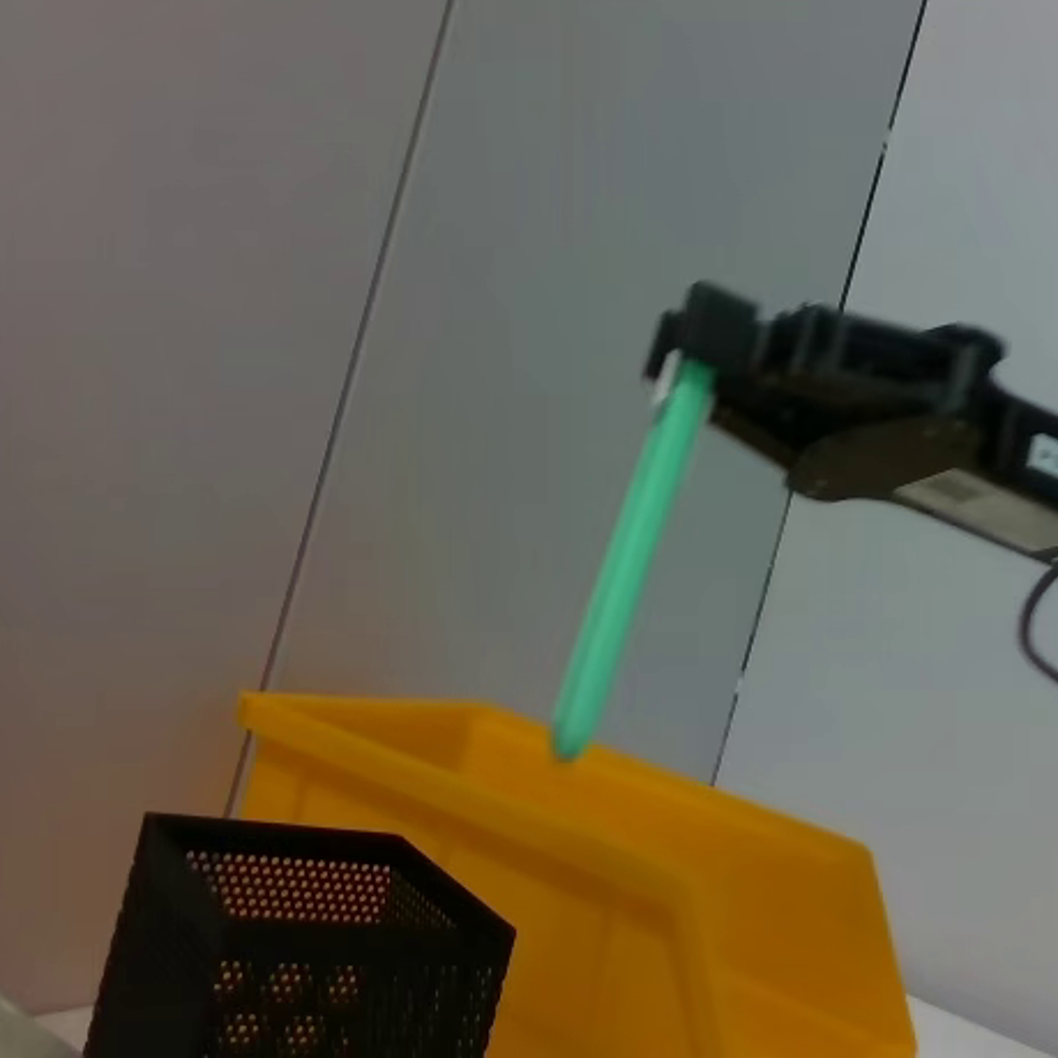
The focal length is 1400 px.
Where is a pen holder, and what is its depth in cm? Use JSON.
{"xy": [305, 955], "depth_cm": 30.4}
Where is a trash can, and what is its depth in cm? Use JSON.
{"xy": [685, 877], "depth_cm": 39.2}
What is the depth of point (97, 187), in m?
0.424
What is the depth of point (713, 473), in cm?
78.3
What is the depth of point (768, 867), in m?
0.511
